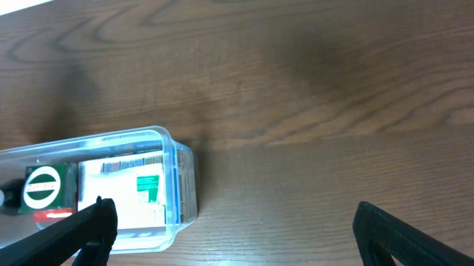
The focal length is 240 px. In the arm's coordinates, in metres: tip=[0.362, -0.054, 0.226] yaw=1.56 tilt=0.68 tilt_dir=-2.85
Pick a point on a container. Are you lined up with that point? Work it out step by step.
Container: pixel (132, 141)
Going straight down, the gripper lands at: (275, 195)
Error right in the image: about -0.170 m
Error up in the image: about 0.065 m
Image right, in the arm's axes = (cos(yaw), sin(yaw)) = (cos(1.56), sin(1.56)) = (0.011, 1.000)
Image up, in the arm's axes = (-sin(yaw), cos(yaw)) = (-1.000, 0.011)
Move = error right * image right + error up * image up = -0.170 * (0.011, 1.000) + 0.065 * (-1.000, 0.011) = (-0.067, -0.169) m
Goal = tip + move = (0.362, -0.054) + (-0.067, -0.169) = (0.295, -0.223) m
Distance to move = sqrt((-0.067)^2 + (-0.169)^2) = 0.182 m
Lined up (within 0.02 m)? 0.182 >= 0.02, so no
